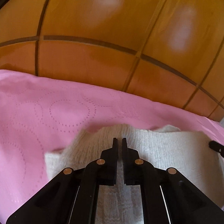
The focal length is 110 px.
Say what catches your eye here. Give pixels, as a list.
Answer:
- garment [162, 151]

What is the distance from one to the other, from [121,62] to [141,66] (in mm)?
74

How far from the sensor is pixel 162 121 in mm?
337

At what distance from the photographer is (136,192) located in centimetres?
10.4

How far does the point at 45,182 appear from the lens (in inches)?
4.30

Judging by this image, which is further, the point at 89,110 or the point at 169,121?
the point at 169,121

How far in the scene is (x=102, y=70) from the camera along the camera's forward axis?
360 millimetres

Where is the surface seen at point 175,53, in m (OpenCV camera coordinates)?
(0.240, -0.230, 0.311)

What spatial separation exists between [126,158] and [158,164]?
88 millimetres

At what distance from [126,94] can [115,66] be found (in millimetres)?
114

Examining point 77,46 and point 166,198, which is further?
point 77,46

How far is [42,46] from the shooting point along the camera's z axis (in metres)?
0.27

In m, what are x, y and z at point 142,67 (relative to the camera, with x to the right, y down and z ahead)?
(0.109, -0.166, 0.356)

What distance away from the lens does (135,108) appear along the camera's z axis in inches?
13.62

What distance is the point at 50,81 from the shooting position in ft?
1.07

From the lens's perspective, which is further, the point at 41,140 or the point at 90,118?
the point at 90,118

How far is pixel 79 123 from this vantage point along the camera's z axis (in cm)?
22.7

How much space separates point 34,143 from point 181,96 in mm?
590
